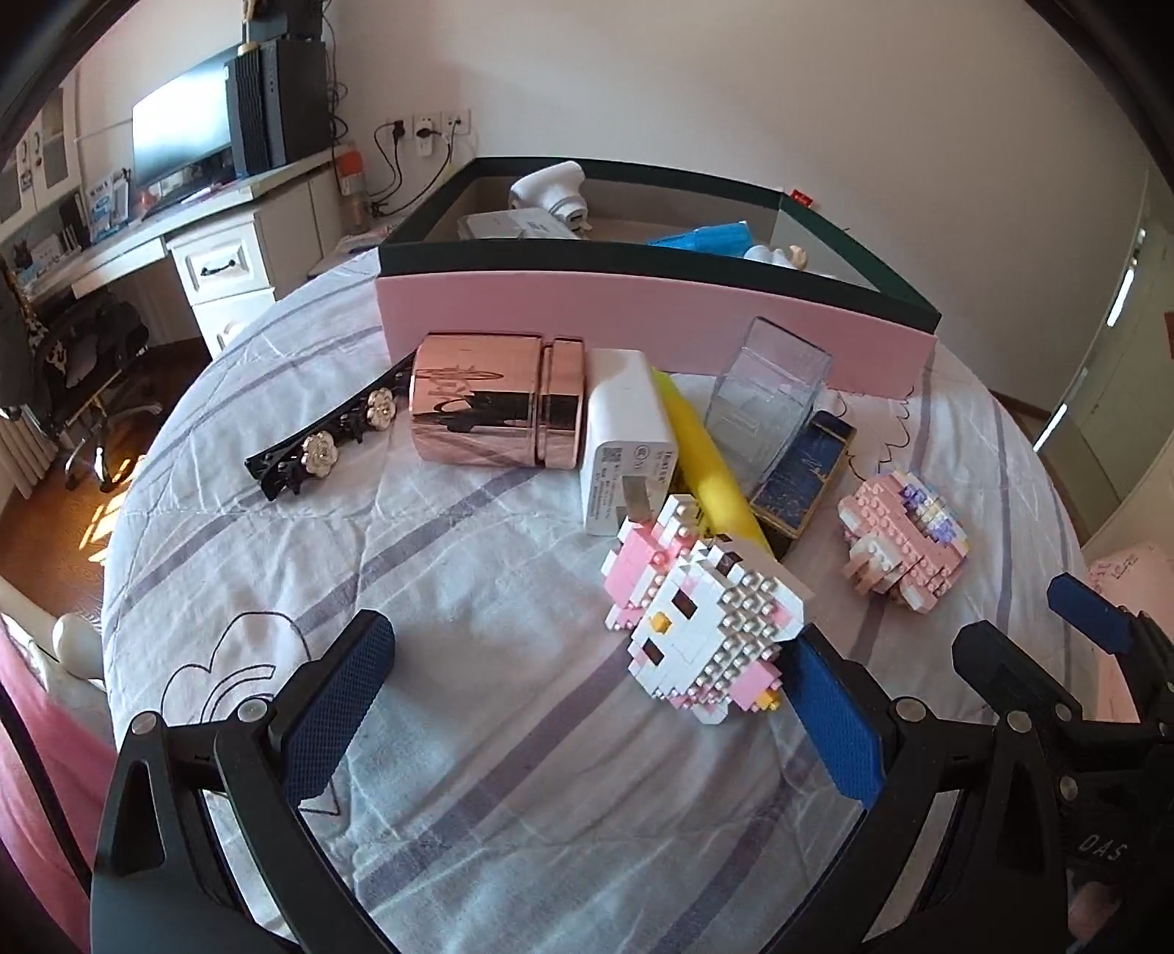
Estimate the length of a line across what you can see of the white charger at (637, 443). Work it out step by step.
Physical size: about 2.4 cm
Endpoints: (586, 440), (677, 447)
Size in pixels = sqrt((677 - 586)^2 + (447 - 440)^2) = 91 px
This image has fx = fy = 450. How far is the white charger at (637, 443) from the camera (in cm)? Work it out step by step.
Distance from the camera = focal length * physical size / size in pixels = 450 * 2.4 / 91 = 11.9 cm
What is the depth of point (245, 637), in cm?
10.2
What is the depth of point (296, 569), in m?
0.12
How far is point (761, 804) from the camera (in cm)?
8.5
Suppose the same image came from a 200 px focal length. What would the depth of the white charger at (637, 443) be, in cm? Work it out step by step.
Distance from the camera = focal length * physical size / size in pixels = 200 * 2.4 / 91 = 5.3 cm
